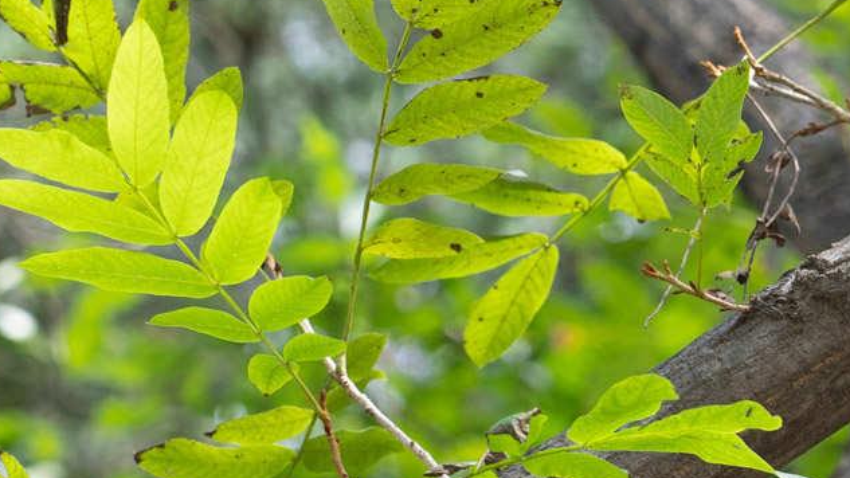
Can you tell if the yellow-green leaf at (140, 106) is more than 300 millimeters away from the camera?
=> yep
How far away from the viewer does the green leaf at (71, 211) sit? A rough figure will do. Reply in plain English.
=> The picture puts the green leaf at (71, 211) at a depth of 776 millimeters.
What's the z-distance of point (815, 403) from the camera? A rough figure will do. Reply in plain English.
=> The distance from the camera to point (815, 403) comes out to 817 millimeters.
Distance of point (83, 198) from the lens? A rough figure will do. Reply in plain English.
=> The distance from the camera to point (83, 198) is 774 millimeters.
